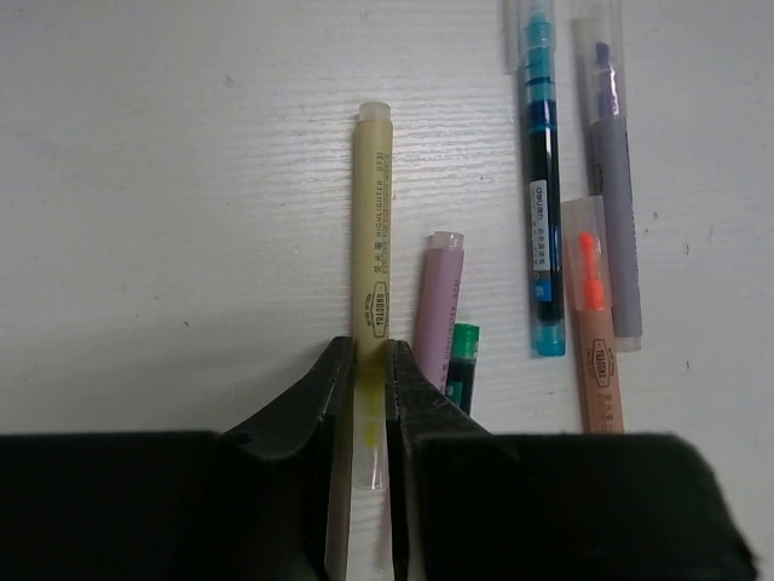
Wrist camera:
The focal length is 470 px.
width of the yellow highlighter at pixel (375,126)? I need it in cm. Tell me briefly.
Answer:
About 1.1 centimetres across.
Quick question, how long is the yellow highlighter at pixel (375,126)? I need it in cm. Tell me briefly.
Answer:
It comes to about 11.5 centimetres.
